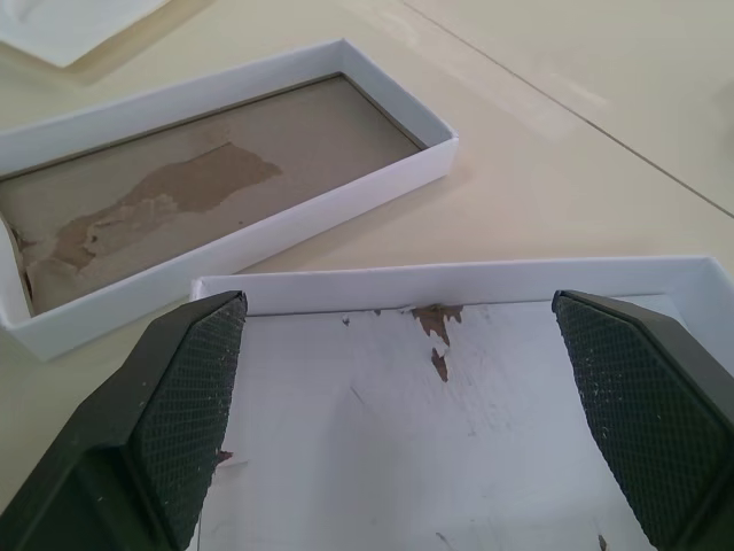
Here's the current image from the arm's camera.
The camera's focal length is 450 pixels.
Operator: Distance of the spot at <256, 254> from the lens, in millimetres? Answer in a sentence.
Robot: Its depth is about 168 millimetres.
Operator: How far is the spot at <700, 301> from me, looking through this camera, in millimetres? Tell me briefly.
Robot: Maybe 167 millimetres.
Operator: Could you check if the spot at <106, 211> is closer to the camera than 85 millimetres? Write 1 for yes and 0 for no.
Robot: 0
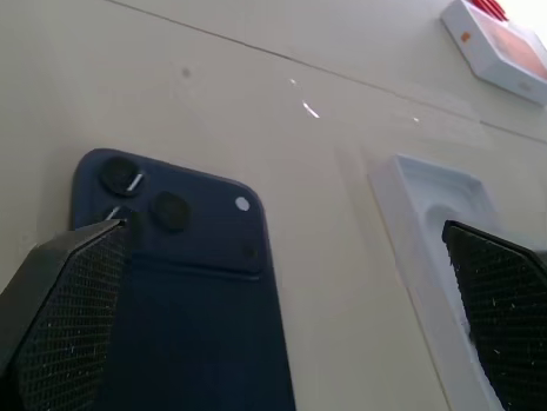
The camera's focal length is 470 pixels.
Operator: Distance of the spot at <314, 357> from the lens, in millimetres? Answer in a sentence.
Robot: Its depth is about 184 millimetres.
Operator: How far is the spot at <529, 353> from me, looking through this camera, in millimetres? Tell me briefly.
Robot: Maybe 76 millimetres.
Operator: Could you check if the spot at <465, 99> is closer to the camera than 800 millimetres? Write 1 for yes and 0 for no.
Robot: 1
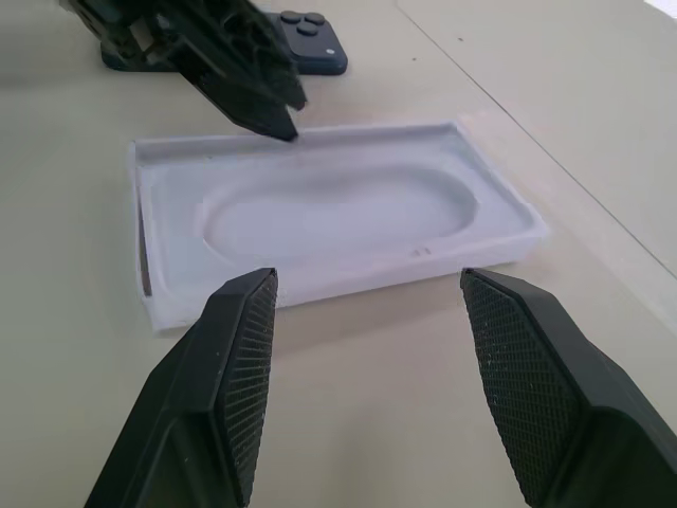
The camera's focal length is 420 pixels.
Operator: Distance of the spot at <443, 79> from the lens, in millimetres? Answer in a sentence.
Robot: Its depth is about 327 millimetres.
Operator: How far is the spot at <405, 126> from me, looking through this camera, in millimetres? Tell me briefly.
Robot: Maybe 251 millimetres.
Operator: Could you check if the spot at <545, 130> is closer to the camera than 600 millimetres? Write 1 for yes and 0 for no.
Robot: 1
